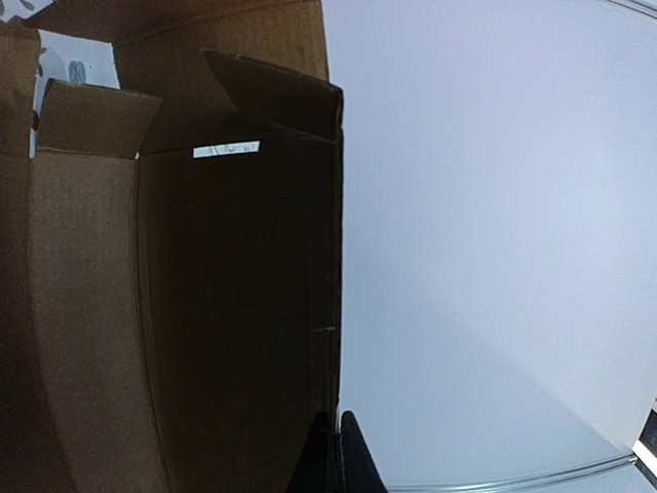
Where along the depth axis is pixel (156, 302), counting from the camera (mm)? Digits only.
144
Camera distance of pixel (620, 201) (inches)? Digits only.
22.7
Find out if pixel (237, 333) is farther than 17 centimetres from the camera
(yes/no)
No.
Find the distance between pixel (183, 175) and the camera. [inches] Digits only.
5.3
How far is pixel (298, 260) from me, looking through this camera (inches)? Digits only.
4.9
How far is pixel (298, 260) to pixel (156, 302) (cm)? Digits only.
7.3
